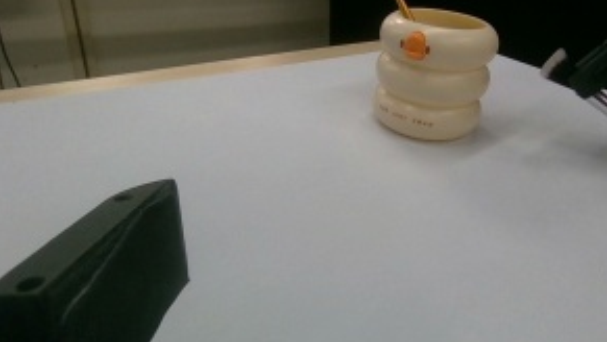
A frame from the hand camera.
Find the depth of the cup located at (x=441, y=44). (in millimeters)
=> 354
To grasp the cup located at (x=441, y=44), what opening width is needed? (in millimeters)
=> 99
